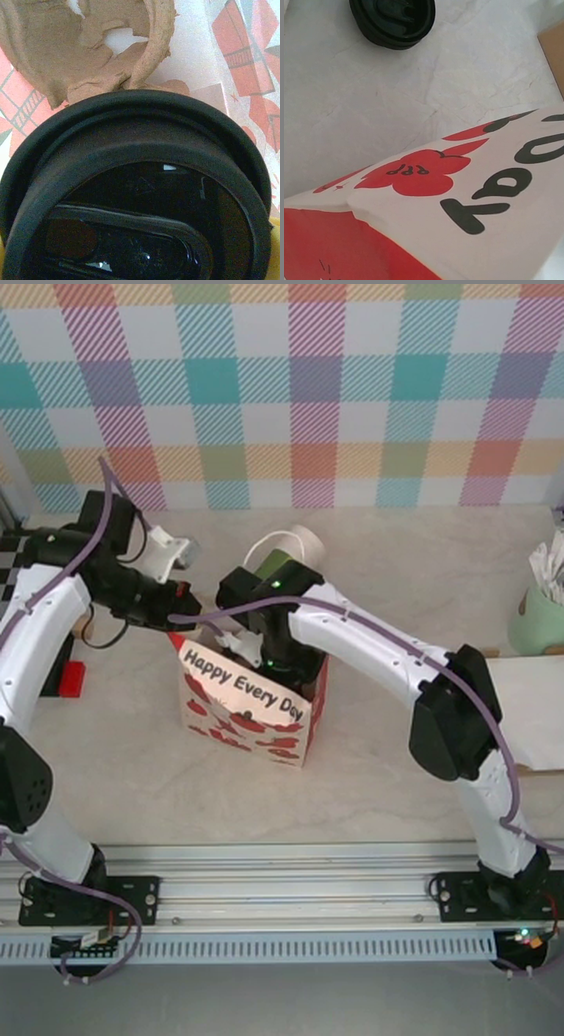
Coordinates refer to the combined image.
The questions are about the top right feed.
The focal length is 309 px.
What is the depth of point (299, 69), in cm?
29.6
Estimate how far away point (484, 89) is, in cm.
40.3
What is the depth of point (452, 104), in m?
0.379
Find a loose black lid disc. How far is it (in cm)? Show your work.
Position in the image: (391, 18)
Edge pixels: (356, 22), (434, 22)
Size in the image = 434 - 356 = 78 px
Physical size ≈ 8.3 cm
Distance from the camera = focal length * physical size / size in the image = 309 * 8.3 / 78 = 32.9 cm
